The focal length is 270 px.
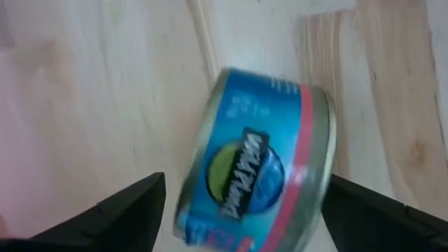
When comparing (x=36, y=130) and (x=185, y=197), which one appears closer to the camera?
(x=185, y=197)

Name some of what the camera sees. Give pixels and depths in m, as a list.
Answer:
- blue-labelled tin can [258, 174]: 0.083 m

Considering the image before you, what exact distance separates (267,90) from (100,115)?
0.112 m

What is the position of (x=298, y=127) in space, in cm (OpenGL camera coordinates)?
(2.4, -0.1, -8.7)

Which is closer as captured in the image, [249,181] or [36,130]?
[249,181]

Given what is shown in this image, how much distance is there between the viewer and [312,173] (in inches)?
3.27

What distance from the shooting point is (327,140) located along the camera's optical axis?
86 mm

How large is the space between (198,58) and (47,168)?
115 millimetres

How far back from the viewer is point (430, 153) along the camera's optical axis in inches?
6.79

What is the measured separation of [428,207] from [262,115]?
15.9 cm

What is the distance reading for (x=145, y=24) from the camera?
160mm

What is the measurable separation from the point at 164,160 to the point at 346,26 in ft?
0.459

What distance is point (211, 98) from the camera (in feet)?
0.310

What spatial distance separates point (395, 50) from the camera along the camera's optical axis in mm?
169

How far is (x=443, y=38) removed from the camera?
0.170 m

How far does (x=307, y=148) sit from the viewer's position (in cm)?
8.5

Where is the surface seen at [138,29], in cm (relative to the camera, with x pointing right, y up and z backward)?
(-5.2, 5.8, -16.0)
